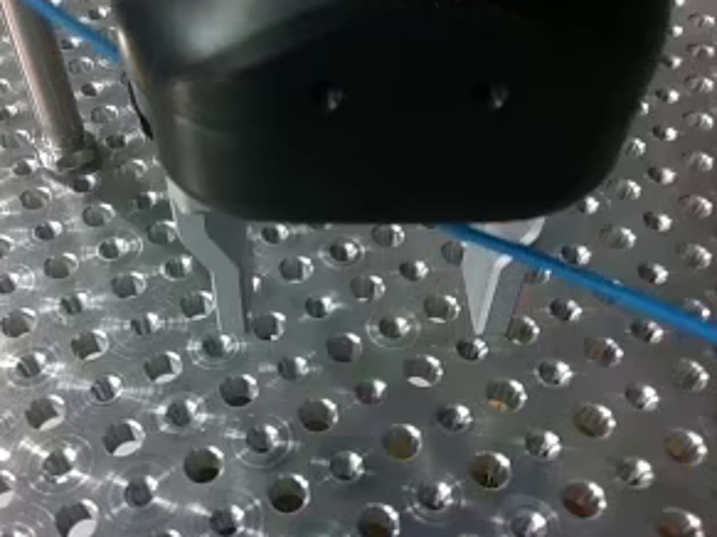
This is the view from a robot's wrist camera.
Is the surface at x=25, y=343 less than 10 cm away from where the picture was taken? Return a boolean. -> False
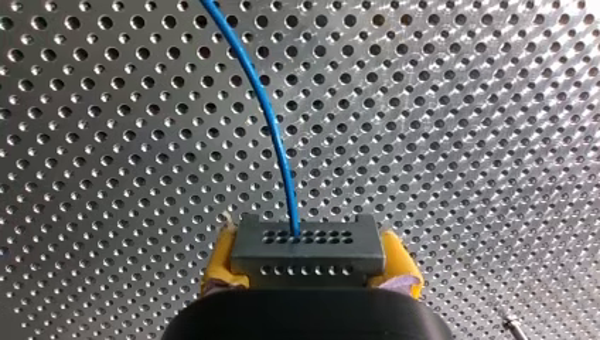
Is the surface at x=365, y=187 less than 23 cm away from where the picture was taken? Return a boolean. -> False
